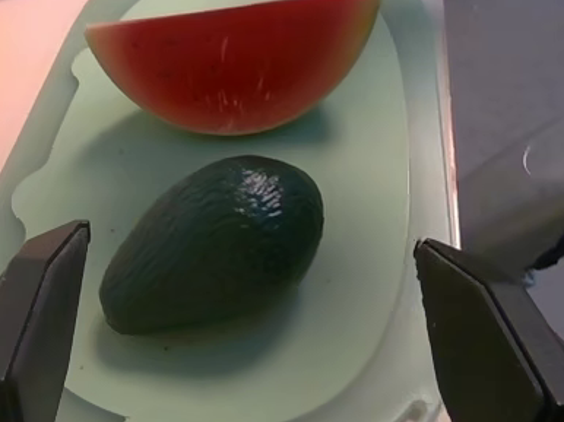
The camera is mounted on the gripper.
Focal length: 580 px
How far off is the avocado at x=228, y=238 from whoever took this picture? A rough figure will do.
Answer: 19cm
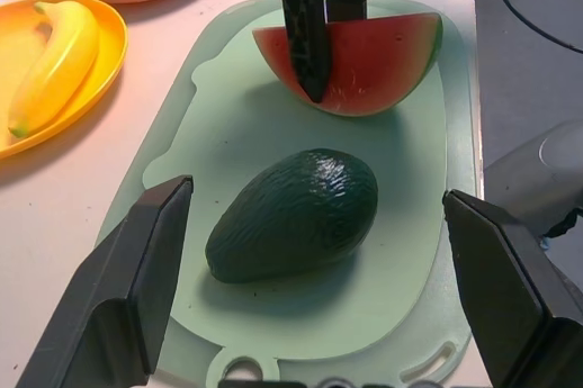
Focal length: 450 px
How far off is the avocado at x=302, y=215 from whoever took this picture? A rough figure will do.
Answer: 19cm
